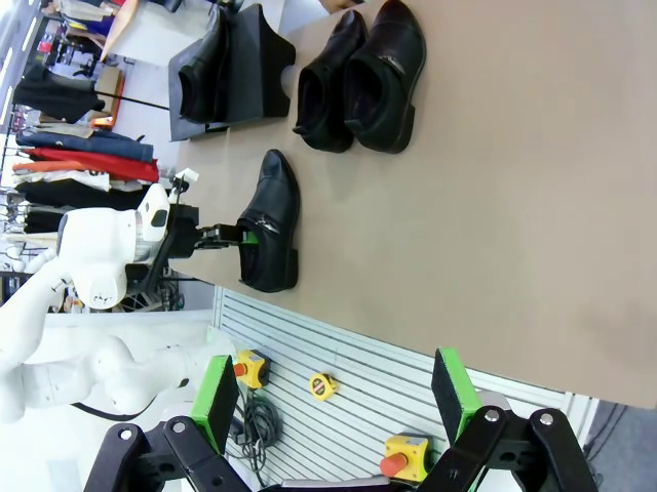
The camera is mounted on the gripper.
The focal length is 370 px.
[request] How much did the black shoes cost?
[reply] Can't tell from the photo.
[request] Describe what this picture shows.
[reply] A white robot arm grips a black shoe on a brown tabletop with more black shoes nearby, while clothes hang on a rack in the background and another gripper's fingers show at the bottom edge.
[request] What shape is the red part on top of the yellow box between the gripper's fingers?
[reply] It is a round, knob-like button.
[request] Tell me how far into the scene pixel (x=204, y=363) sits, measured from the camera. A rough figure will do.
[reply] By my estimate, pixel (x=204, y=363) is 954 millimetres from the camera.
